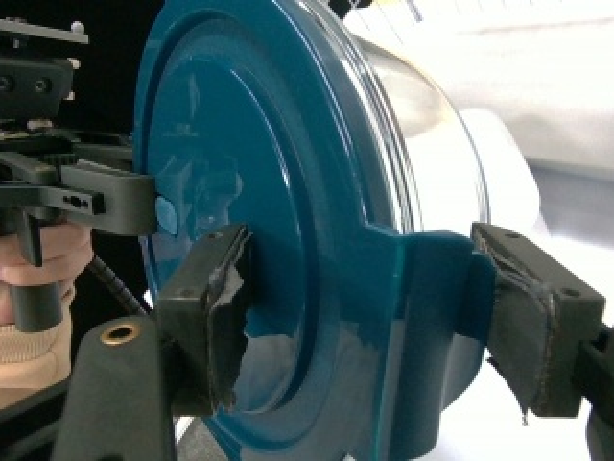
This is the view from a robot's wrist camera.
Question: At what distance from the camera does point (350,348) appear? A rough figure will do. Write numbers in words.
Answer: seventy-five millimetres

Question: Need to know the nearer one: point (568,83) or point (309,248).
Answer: point (309,248)

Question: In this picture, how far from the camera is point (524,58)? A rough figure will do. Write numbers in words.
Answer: three hundred thirty millimetres

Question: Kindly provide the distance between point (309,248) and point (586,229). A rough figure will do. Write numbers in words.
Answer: two hundred forty-five millimetres

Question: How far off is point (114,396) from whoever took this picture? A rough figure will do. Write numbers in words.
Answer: fifty-one millimetres

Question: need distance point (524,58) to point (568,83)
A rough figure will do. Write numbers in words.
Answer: fifty-two millimetres

